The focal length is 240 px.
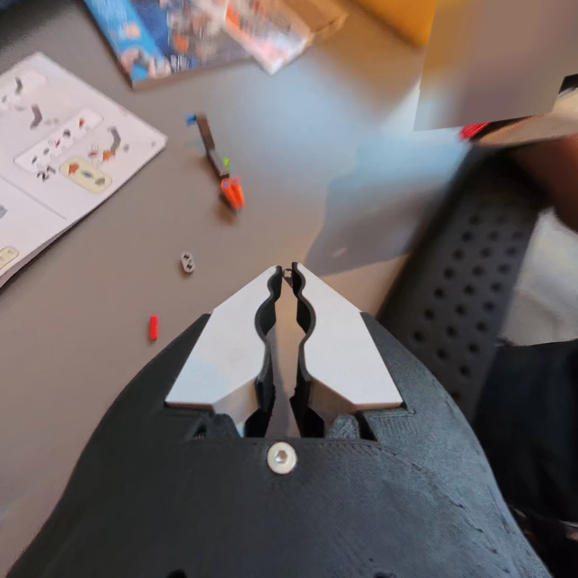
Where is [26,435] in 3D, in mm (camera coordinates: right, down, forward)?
(-158, 88, 145)

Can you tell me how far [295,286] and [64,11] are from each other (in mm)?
329

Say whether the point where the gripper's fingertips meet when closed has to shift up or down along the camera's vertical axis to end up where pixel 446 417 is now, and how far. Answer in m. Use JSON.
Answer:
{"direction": "down", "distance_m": 0.046}

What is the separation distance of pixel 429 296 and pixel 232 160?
0.207 meters

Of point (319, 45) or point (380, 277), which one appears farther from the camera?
point (319, 45)

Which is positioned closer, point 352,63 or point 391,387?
point 391,387

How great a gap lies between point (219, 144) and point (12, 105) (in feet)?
0.502

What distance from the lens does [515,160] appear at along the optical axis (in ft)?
0.858

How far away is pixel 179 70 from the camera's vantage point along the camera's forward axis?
0.727 feet

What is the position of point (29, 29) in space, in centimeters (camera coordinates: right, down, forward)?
(-21.9, -21.9, 20.4)

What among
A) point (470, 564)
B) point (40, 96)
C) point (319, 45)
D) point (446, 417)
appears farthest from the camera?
point (319, 45)

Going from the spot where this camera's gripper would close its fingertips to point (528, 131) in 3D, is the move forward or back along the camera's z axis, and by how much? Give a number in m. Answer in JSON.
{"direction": "back", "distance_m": 0.062}

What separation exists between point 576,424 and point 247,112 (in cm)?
36.8

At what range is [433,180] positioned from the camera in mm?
260

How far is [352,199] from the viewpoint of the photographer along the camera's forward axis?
234 mm

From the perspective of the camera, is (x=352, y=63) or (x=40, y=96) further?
(x=352, y=63)

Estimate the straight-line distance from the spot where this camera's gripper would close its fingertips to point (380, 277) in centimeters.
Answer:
10.8

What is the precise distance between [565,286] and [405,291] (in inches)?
64.89

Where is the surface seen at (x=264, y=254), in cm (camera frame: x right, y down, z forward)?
(-2.0, -2.9, 20.4)

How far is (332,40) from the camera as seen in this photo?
0.274 m

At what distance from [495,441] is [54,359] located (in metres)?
0.321

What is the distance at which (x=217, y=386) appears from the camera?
0.069 m

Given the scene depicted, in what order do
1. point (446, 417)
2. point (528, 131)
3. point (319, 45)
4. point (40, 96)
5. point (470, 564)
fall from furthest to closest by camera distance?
point (319, 45) → point (40, 96) → point (528, 131) → point (446, 417) → point (470, 564)

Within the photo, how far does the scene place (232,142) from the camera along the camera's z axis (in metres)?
0.221

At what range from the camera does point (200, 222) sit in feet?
0.651

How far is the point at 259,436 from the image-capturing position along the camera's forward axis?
0.171 meters

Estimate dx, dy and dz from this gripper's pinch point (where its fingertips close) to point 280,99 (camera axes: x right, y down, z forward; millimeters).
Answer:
(-8, -175, 89)
